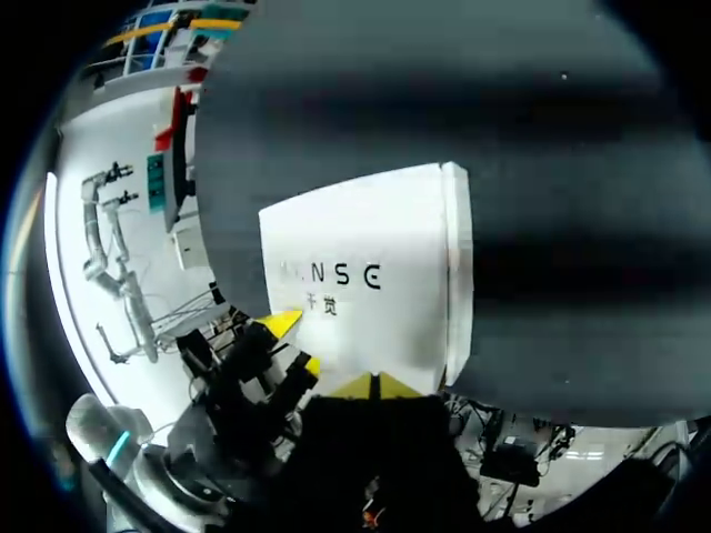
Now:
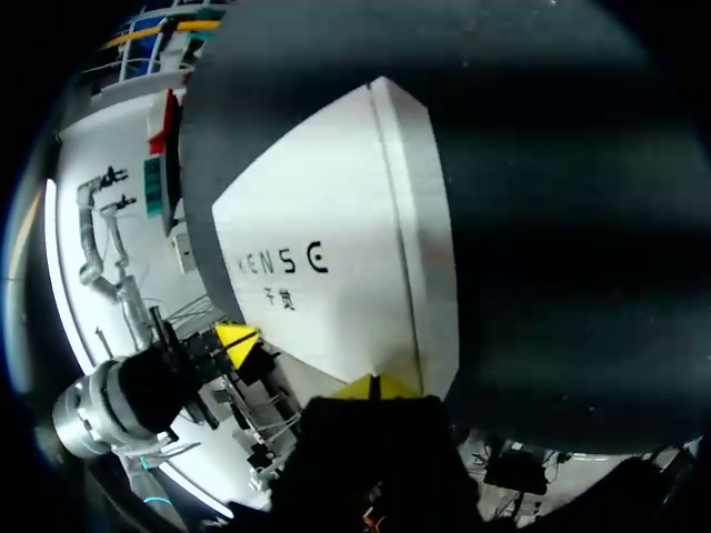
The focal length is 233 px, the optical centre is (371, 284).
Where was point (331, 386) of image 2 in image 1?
[331, 385]
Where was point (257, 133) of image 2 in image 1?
[304, 154]
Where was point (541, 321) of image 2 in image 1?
[528, 317]
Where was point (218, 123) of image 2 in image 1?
[251, 133]
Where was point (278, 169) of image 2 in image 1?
[354, 204]
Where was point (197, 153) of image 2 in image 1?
[221, 157]
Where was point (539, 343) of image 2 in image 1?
[527, 332]
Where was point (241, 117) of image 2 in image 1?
[283, 134]
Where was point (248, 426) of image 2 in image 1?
hidden
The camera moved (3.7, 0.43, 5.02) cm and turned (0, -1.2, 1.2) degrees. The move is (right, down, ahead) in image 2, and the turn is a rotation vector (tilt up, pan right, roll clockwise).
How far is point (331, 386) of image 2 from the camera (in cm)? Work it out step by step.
In image 1: (331, 385)
Lens distortion: too large to triangulate
Estimated depth ≈ 194.0 cm
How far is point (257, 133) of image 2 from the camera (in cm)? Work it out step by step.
In image 1: (304, 154)
Lens distortion: too large to triangulate
Estimated depth ≈ 16.6 cm
